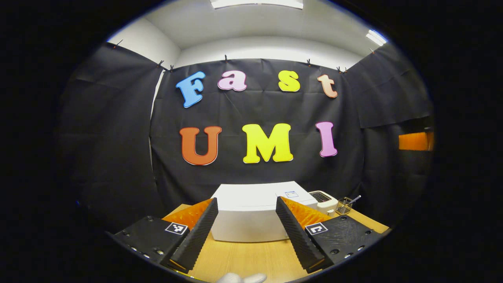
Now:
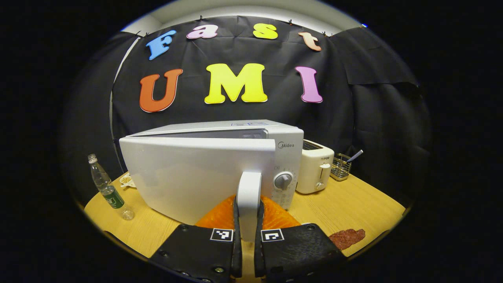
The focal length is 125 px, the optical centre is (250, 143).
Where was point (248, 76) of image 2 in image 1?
[277, 137]
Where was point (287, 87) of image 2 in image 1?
[309, 145]
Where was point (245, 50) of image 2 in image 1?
[274, 108]
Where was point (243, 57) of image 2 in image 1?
[272, 117]
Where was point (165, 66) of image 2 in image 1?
[203, 120]
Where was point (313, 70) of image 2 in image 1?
[331, 124]
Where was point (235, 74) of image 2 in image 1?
[267, 136]
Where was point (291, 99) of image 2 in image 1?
[311, 156]
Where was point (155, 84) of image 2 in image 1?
[196, 138]
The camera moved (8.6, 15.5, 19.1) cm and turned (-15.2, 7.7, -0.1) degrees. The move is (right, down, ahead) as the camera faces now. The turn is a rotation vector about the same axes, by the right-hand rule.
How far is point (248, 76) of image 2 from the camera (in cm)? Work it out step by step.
In image 1: (277, 137)
Lens distortion: too large to triangulate
Estimated depth ≈ 59.7 cm
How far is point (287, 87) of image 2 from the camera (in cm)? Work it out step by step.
In image 1: (309, 145)
Lens distortion: too large to triangulate
Estimated depth ≈ 63.4 cm
